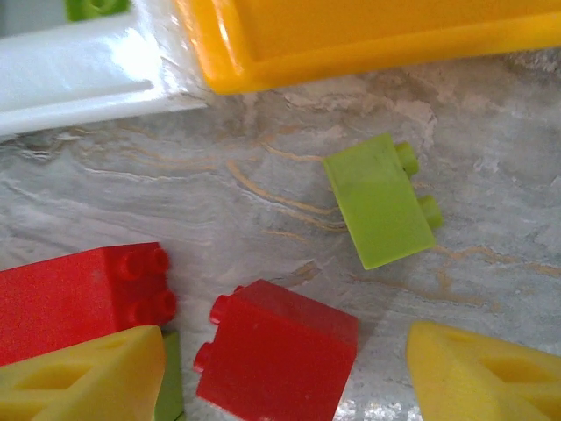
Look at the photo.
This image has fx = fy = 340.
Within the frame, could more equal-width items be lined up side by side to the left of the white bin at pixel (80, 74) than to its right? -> no
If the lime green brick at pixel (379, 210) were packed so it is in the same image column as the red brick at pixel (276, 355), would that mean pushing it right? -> no
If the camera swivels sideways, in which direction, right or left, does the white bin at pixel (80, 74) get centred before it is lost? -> left
